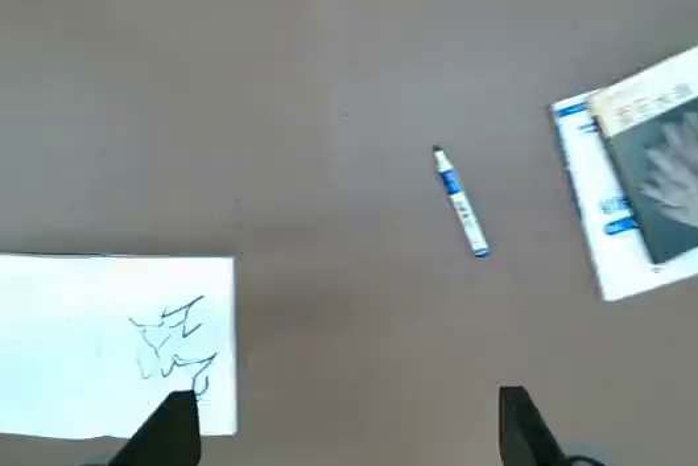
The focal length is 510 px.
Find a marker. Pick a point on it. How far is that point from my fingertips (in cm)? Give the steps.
Where the fingertips would meet: at (353, 391), depth ~ 15.6 cm
Marker: at (446, 169), depth ~ 57.3 cm
Ahead = object depth - fingertip depth = 57.3 - 15.6 = 41.7 cm
Right of the fingertips ~ 8.1 cm
Down from the fingertips ~ -10.2 cm
Distance = sqrt(ahead**2 + right**2 + down**2) = sqrt(41.7**2 + 8.1**2 + (-10.2)**2) = 43.7 cm
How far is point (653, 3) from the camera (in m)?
0.570
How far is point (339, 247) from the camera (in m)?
0.586
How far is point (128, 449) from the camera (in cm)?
10.7
